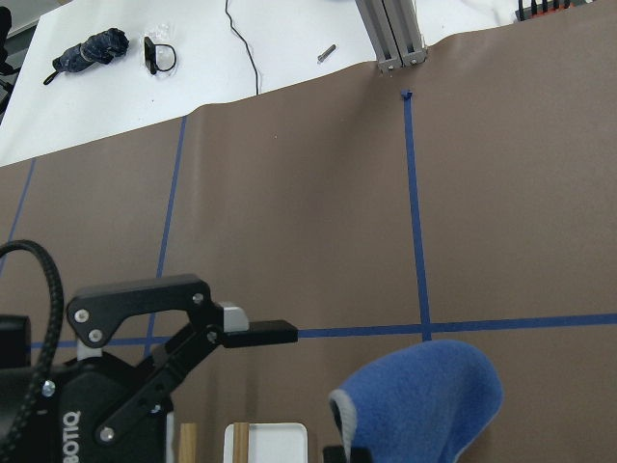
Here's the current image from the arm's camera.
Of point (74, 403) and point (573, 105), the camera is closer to point (74, 403).
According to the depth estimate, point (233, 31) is 101 cm from the camera.
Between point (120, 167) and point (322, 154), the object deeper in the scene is point (120, 167).
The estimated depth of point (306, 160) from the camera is 66 cm.
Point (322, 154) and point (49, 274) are 47 cm apart.
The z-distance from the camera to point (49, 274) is 23 cm.
